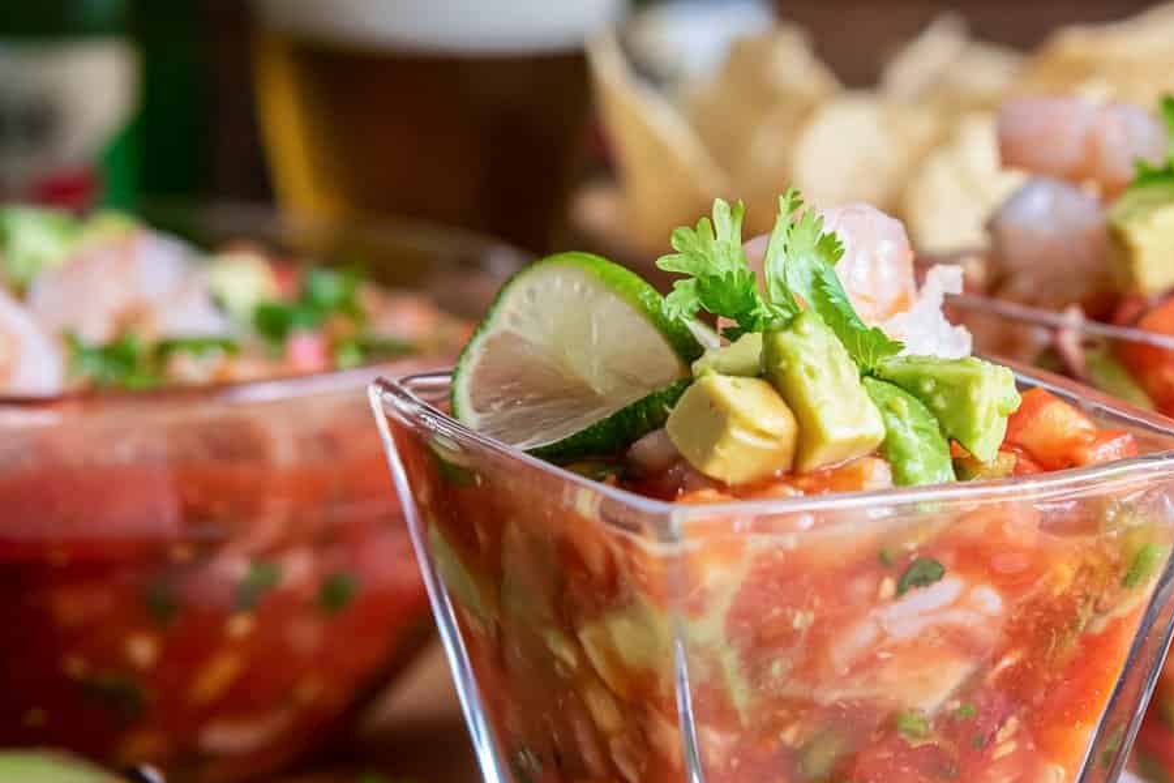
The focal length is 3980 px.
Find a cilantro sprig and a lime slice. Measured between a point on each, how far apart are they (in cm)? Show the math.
Cilantro sprig: at (783, 272), depth ≈ 50.3 cm
Lime slice: at (569, 355), depth ≈ 51.5 cm
Gap across the image ≈ 3.0 cm
Depth gap = 51.5 − 50.3 = 1.2 cm
Straight-line distance = √(gap across the image² + depth gap²) = √(3.0² + 1.2²) = 3.2 cm
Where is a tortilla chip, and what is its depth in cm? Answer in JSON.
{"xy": [1168, 43], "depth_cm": 76.6}
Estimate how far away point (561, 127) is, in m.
0.888
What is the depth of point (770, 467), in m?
0.489
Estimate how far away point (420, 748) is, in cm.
69.3
